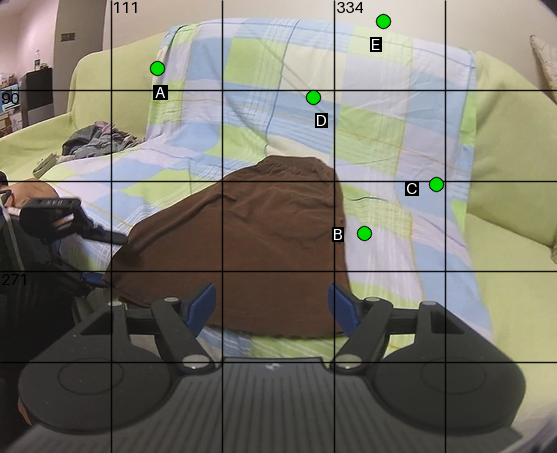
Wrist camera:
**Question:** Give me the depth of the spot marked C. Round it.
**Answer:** About 52 cm

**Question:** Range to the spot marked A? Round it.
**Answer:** About 70 cm

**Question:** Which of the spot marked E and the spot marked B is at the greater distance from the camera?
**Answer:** The spot marked E

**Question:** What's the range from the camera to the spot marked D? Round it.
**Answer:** About 58 cm

